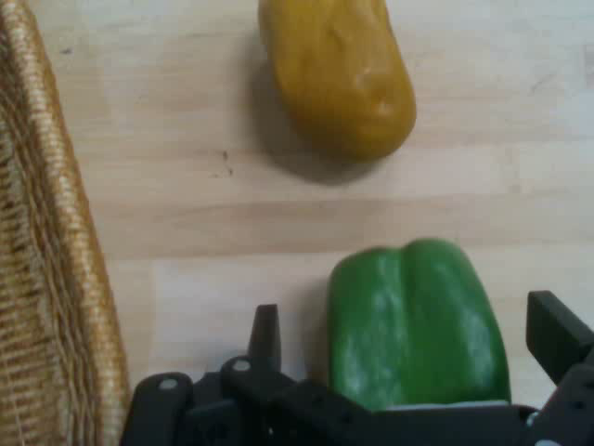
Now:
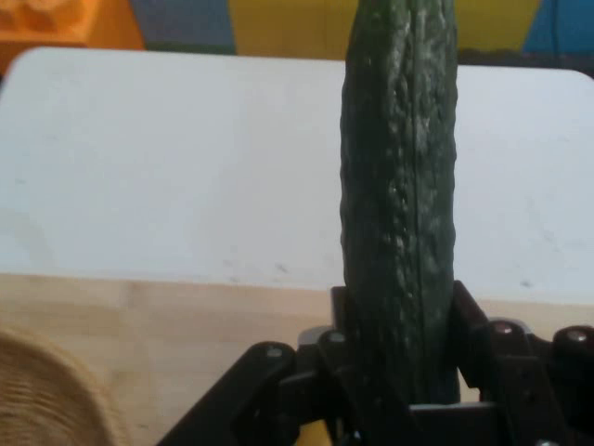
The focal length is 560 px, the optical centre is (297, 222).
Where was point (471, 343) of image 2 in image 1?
on the gripper
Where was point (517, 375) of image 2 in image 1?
on the gripper
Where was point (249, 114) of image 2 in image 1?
out of view
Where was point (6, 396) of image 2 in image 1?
out of view
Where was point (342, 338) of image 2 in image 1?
on the gripper
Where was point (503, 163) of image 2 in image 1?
out of view
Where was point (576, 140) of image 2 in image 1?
out of view
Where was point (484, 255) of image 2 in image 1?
out of view
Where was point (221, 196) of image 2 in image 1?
out of view
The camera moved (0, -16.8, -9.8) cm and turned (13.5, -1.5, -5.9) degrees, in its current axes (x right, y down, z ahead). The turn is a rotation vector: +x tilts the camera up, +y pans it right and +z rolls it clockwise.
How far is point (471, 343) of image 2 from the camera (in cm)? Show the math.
Same point in image 1: it moves with the camera, so can't triangulate
Depth by eye: about 14.1 cm
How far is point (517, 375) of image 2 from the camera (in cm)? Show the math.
Same point in image 1: it moves with the camera, so can't triangulate
Depth by eye: about 11.1 cm
